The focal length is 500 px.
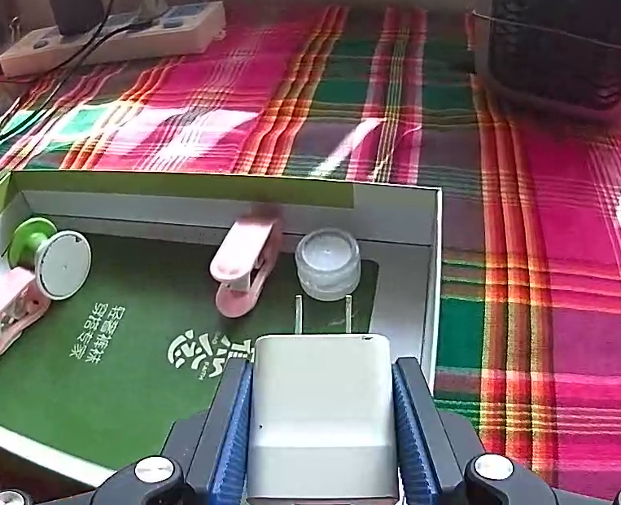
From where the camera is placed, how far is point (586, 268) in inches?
8.54

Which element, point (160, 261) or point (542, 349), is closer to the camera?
point (542, 349)

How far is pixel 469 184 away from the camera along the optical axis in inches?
10.48

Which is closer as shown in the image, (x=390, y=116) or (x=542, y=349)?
(x=542, y=349)

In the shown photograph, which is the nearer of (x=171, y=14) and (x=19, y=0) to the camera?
(x=171, y=14)

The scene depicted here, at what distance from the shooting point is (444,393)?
0.184 m

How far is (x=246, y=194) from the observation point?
0.761 feet

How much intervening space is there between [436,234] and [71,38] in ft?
1.460

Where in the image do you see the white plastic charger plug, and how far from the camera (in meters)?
(321, 419), 0.104 meters

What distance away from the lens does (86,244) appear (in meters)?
0.232

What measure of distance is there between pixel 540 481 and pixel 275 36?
0.436 meters

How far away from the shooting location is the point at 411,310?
208 mm

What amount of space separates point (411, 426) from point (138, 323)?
0.159 meters

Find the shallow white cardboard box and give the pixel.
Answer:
(426,264)

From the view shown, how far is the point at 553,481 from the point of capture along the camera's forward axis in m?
0.152

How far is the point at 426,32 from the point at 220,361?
35.4cm

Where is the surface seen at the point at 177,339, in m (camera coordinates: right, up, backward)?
(-0.058, -0.038, -0.210)

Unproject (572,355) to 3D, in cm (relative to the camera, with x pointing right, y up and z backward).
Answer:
(11.0, -4.4, -18.7)

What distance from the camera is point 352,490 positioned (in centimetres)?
9.4
